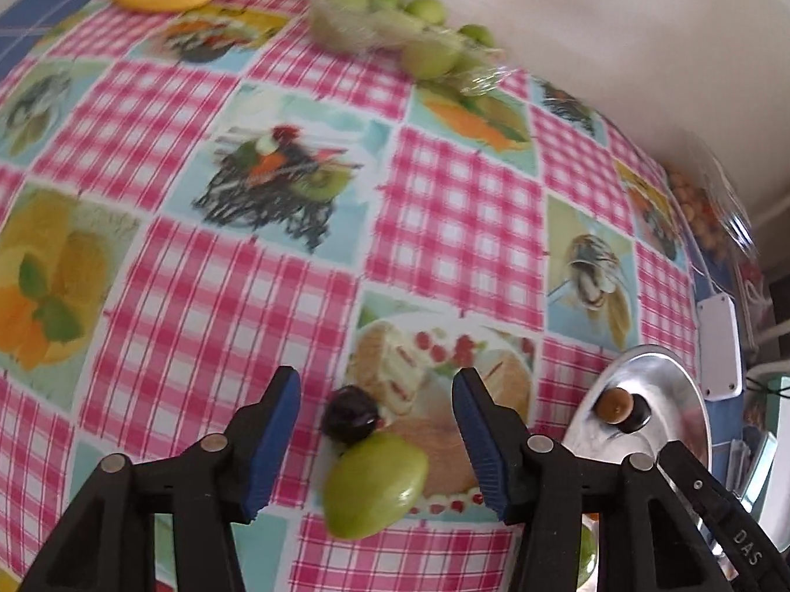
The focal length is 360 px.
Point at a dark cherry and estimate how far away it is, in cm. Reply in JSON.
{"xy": [348, 415], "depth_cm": 14.6}
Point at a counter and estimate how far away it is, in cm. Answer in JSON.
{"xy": [192, 289], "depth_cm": 16.7}
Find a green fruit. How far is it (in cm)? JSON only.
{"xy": [376, 487], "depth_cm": 12.6}
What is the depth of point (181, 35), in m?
0.23
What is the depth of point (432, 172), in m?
0.23
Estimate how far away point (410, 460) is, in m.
0.14
